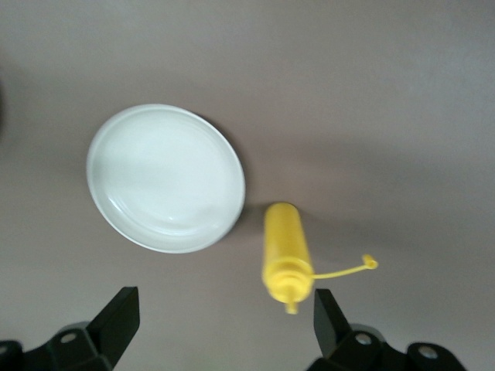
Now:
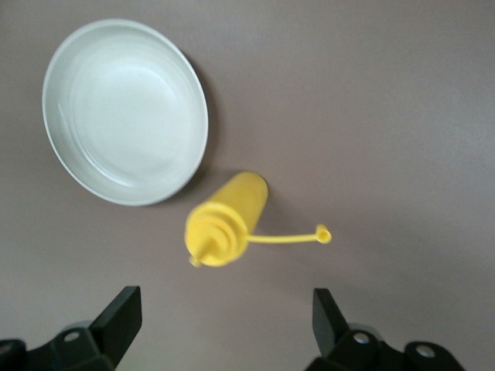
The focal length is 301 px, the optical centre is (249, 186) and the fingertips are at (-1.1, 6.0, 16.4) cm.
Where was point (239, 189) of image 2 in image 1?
[286, 230]
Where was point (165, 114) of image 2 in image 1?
[200, 171]
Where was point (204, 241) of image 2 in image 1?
[286, 289]
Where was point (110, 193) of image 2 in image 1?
[167, 246]
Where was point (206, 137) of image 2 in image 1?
[243, 187]
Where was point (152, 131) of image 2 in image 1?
[192, 187]
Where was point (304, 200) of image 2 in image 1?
[329, 215]
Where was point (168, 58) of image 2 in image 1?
[194, 124]
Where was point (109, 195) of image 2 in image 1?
[167, 248]
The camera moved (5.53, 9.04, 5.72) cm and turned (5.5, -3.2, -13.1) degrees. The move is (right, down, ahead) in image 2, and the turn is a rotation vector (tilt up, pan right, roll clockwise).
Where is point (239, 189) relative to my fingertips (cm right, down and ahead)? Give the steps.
Same point in image 1: (286, 230)
Lens distortion: small
Without the rotation = (286, 230) rotated by (-5.5, 3.2, 13.1) degrees = (289, 270)
Disparity in y = 270 − 189 = 81 px
Pixels from centre = 270 − 186 = 84 px
Depth = (focal length × move down − pixels from centre × move ahead) / disparity = (301 × 9.04 − 84 × 5.72) / 81 = (2721.04 − 480.48) / 81 = 2240.56 / 81 = 27.7 cm
Right of the camera = (x − centre x) × depth / focal length = (239 − 249) × 27.7 / 301 = -0.9 cm
Down from the camera = (y − centre y) × depth / focal length = (189 − 186) × 27.7 / 301 = 0.3 cm
From the fingertips = (right, down, depth) − fingertips = (-0.9, 0.3, 27.7) − (-1.1, 6.0, 16.4) = (0.2, -5.7, 11.3) cm
Between the fingers? no
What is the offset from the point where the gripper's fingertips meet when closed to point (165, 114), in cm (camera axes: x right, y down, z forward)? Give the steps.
Same point in image 1: (200, 171)
Lens distortion: small
Without the rotation = (200, 171) rotated by (-5.5, 3.2, 13.1) degrees = (218, 191)
Disparity in y = 191 − 114 = 77 px
Pixels from centre = 191 − 186 = 5 px
Depth = (focal length × move down − pixels from centre × move ahead) / disparity = (301 × 9.04 − 5 × 5.72) / 77 = (2721.04 − 28.6) / 77 = 2692.44 / 77 = 35.0 cm
Right of the camera ≈ -9.7 cm
Down from the camera ≈ -8.5 cm
From the fingertips = (right, down, depth) − fingertips = (-9.7, -8.5, 35.0) − (-1.1, 6.0, 16.4) = (-8.6, -14.5, 18.6) cm
Between the fingers? no
